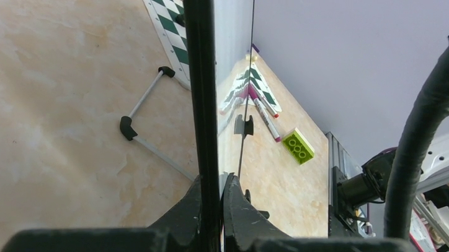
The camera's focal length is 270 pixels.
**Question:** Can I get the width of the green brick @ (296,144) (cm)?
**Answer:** approximately 4.1 centimeters

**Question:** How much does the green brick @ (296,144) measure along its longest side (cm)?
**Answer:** approximately 6.7 centimeters

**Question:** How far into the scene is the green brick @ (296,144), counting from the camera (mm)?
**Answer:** approximately 538 millimeters

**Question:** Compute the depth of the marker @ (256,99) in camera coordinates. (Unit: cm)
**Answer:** approximately 55.2 centimeters

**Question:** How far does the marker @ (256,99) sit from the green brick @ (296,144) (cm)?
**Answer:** approximately 12.1 centimeters

